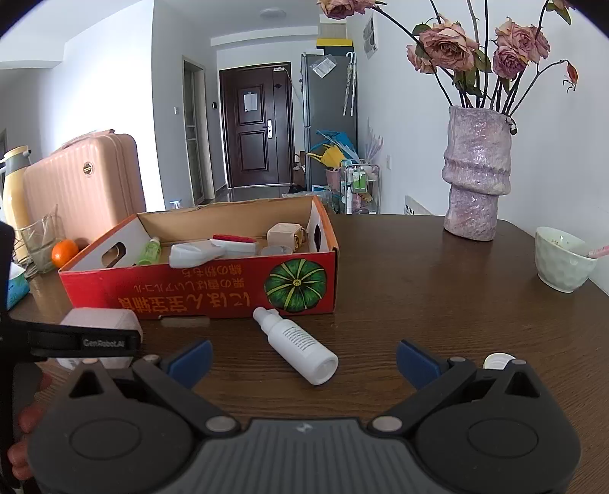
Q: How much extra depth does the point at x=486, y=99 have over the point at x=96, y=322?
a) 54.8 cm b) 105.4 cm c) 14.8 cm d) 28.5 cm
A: c) 14.8 cm
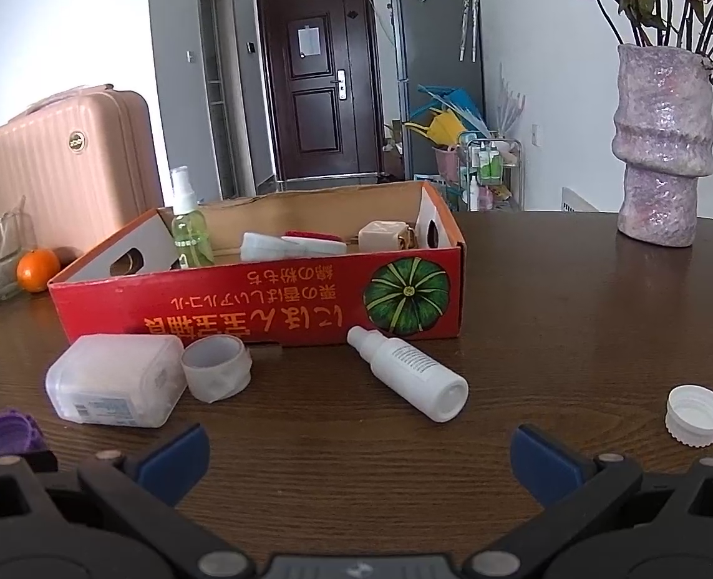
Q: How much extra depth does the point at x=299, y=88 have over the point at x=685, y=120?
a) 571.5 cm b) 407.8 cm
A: b) 407.8 cm
